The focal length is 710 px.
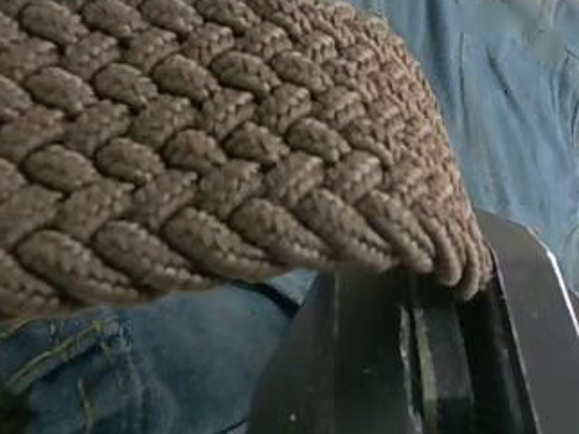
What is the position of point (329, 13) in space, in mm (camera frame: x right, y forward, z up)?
(4, 68, 20)

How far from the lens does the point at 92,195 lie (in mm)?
60

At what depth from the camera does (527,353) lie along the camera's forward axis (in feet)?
0.20

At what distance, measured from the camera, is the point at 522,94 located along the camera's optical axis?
39.0 cm

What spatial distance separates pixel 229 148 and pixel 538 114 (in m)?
0.37

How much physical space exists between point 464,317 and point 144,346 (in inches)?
3.74

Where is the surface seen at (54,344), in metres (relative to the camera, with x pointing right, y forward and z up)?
(-0.043, 0.140, -0.024)

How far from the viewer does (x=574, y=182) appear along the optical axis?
16.30 inches

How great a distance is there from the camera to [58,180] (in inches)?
2.37

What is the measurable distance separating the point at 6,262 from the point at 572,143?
0.42 meters

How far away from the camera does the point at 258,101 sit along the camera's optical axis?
0.06 m

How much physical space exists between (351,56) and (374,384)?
0.03 meters

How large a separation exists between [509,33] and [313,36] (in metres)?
0.36

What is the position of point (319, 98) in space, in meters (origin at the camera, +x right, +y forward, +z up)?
(0.003, 0.063, 0.011)

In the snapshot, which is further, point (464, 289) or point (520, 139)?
point (520, 139)

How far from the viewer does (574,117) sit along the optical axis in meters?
0.43

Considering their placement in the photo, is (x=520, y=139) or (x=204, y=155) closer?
(x=204, y=155)

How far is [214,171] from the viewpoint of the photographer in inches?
2.38

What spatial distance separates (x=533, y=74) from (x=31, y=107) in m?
0.39

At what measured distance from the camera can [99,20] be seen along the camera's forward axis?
0.06 metres

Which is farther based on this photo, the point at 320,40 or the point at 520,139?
the point at 520,139
